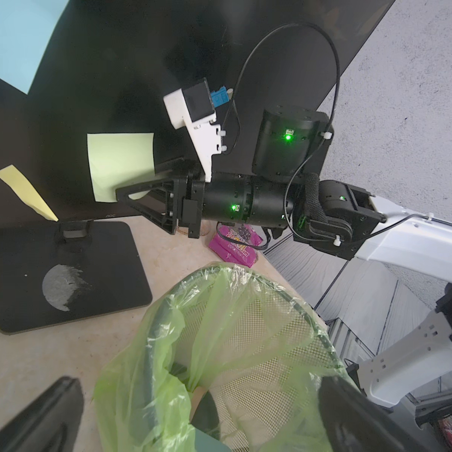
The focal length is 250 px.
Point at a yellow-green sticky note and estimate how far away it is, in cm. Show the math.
Position in the image: (119, 153)
Edges: (90, 168), (154, 166)
Span in pixels = √((154 - 90)² + (168 - 166)²) = 64 px
Physical span ≈ 7.9 cm
Depth = focal length × physical span / span in pixels = 250 × 7.9 / 64 = 30.9 cm
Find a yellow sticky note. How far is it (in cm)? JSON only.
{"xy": [11, 176], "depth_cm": 26.7}
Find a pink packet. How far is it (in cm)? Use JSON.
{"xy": [235, 253], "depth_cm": 67.3}
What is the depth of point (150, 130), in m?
0.30
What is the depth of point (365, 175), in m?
0.64
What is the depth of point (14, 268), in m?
0.42
